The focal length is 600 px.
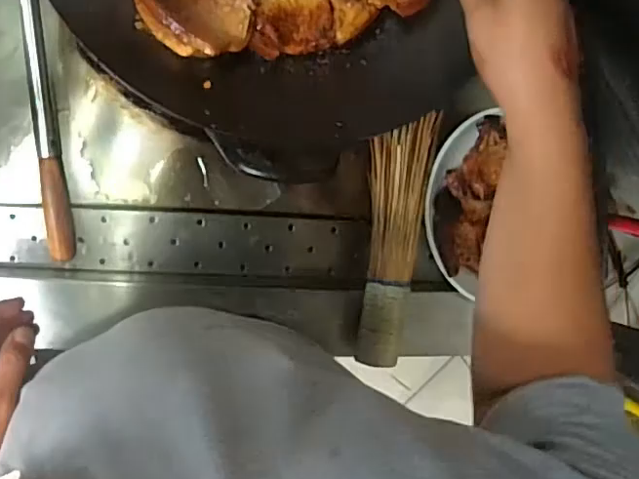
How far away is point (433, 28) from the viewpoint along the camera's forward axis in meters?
0.595

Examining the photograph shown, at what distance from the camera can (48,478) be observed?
285 millimetres

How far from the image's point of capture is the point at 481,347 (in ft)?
1.356

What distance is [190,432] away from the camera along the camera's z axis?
0.292m

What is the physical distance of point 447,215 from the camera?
2.209 ft

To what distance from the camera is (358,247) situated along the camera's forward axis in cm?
69.4

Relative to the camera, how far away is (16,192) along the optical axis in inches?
22.50
